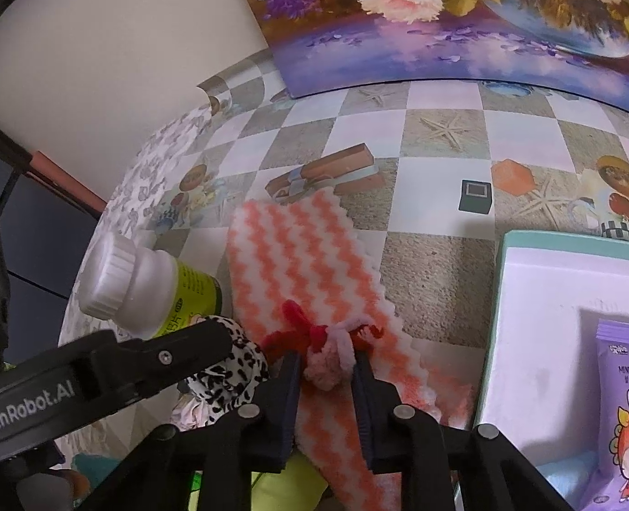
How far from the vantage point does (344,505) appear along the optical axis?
0.10m

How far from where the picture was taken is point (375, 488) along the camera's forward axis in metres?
0.10

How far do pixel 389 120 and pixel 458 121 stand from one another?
5.8cm

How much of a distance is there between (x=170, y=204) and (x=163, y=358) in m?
0.29

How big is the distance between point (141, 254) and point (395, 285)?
14.6 centimetres

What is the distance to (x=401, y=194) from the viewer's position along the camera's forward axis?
175 millimetres

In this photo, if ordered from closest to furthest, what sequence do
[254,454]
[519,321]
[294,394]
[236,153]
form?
[254,454]
[294,394]
[519,321]
[236,153]

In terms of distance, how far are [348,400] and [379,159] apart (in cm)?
16.5

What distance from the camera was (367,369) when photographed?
0.10 meters

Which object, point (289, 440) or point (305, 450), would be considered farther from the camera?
point (305, 450)

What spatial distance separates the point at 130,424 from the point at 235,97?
17.61 inches

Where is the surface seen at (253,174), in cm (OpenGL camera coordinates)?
(-5.9, 8.0, -25.9)

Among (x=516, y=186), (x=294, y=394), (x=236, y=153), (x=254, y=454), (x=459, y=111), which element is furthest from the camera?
(x=236, y=153)

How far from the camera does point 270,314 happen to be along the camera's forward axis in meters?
0.15

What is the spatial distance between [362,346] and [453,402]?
0.177 ft

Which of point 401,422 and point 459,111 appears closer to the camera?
point 401,422

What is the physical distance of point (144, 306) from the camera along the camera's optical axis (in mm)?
132

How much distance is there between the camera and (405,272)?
0.15 m

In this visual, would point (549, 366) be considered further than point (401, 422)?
Yes

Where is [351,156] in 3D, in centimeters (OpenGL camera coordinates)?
(2.9, 7.9, -21.1)

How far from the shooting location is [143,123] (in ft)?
1.83

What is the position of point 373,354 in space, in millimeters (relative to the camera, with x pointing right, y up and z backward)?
(30, -49, -130)

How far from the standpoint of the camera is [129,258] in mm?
127
